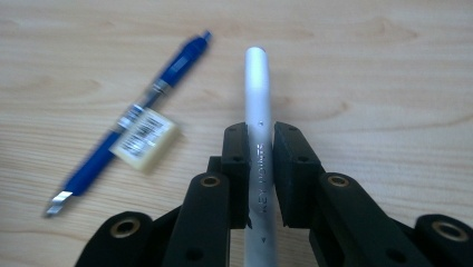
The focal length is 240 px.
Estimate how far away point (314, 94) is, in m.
0.147
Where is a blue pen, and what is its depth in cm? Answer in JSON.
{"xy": [167, 78], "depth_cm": 15.4}
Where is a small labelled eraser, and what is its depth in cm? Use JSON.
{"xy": [143, 138], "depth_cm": 13.1}
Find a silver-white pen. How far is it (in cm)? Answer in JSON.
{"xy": [259, 100], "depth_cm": 11.2}
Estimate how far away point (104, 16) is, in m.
0.207
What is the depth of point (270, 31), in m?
0.175
